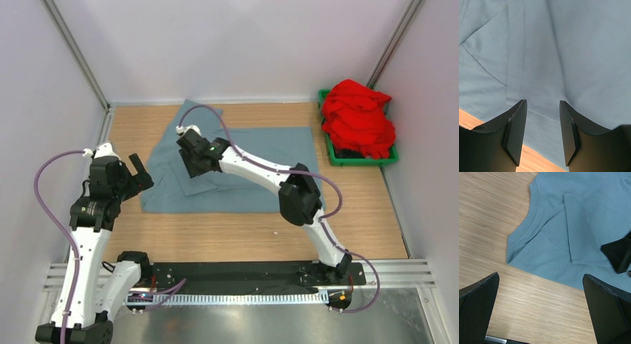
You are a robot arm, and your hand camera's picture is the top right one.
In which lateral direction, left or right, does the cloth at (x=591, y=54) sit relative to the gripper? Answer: Right, judging by the image.
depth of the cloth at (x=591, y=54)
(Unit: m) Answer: About 0.216m.
